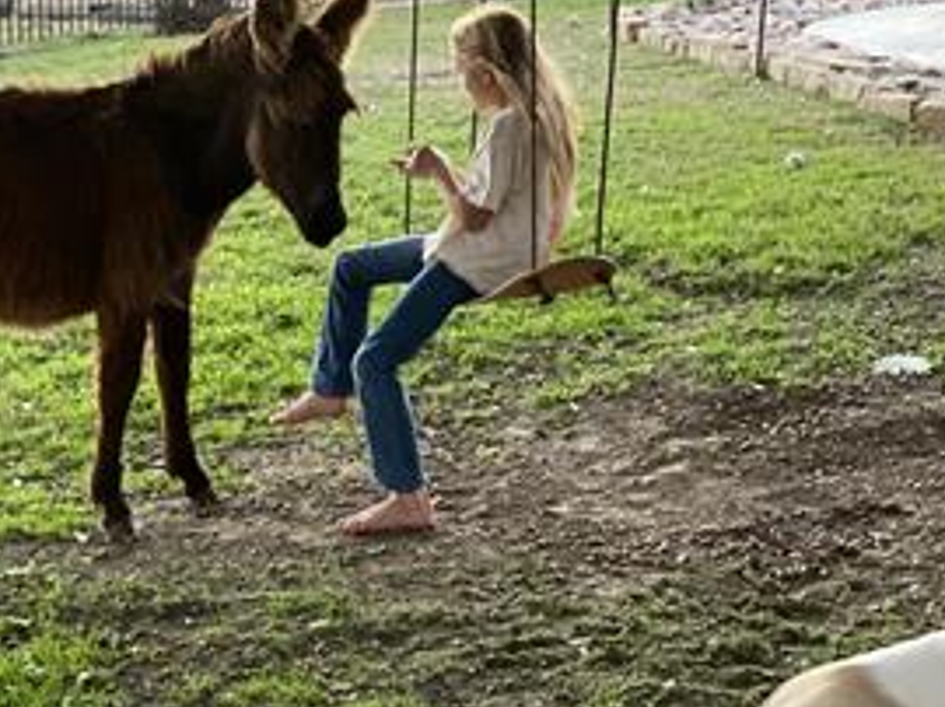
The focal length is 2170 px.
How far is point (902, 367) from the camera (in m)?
7.219
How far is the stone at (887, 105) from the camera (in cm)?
1267.2
